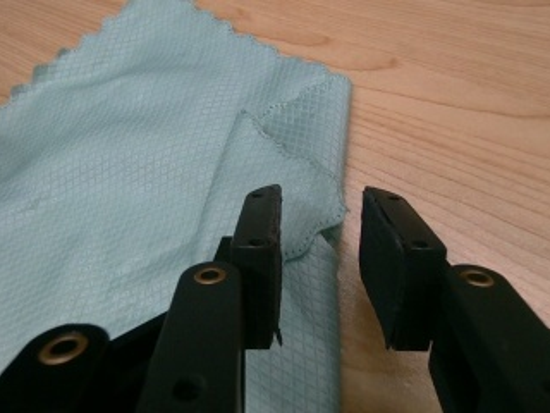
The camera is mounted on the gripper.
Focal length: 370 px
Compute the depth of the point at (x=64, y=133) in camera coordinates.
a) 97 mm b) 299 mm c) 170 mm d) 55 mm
c) 170 mm
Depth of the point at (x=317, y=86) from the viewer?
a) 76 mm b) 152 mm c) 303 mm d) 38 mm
b) 152 mm
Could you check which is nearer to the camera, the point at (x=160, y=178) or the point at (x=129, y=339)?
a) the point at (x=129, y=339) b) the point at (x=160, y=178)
a) the point at (x=129, y=339)
